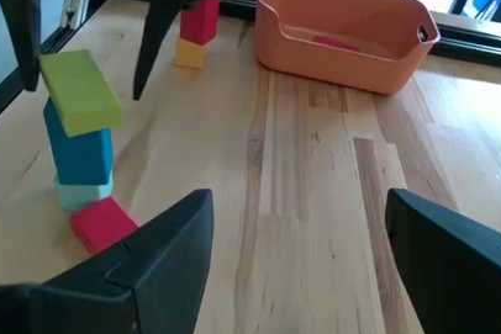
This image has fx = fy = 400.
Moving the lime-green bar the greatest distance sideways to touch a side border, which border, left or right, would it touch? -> right
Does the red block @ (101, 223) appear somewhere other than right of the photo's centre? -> yes
